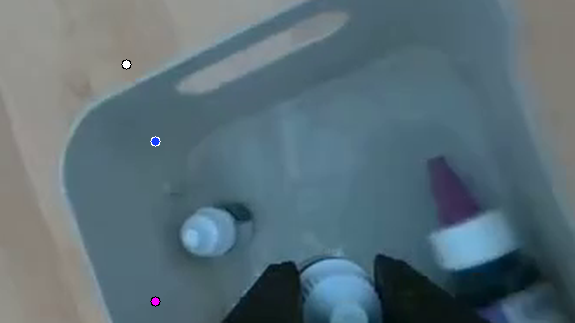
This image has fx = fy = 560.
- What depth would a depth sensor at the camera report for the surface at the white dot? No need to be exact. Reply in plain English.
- 10 in.
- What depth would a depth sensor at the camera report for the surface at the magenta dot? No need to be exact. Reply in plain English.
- The camera is 8 in from the surface at the magenta dot.
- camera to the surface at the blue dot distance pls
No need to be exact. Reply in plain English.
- It's 8 in away.
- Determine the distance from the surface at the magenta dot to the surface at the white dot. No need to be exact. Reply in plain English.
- My estimate is 4 in.
